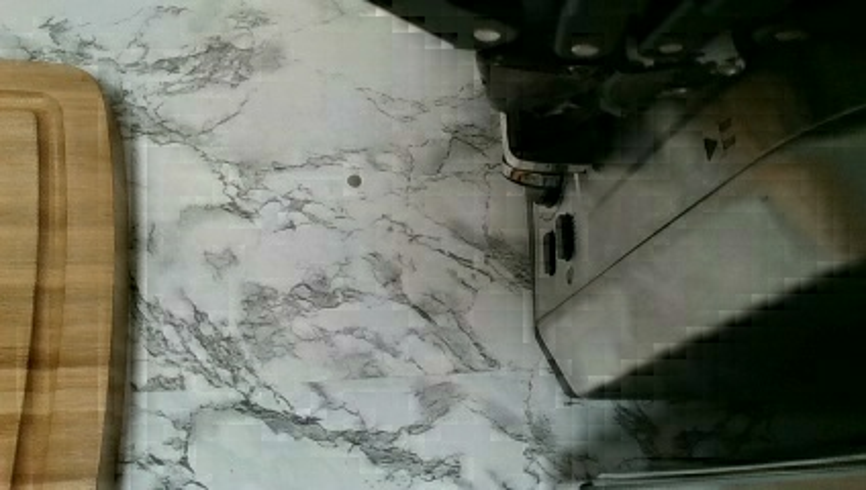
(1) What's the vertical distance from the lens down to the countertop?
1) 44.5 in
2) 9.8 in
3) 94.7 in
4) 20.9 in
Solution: 2)
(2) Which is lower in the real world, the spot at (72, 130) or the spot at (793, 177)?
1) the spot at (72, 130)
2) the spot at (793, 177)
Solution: 1)
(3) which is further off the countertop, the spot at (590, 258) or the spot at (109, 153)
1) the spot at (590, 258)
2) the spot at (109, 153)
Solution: 1)
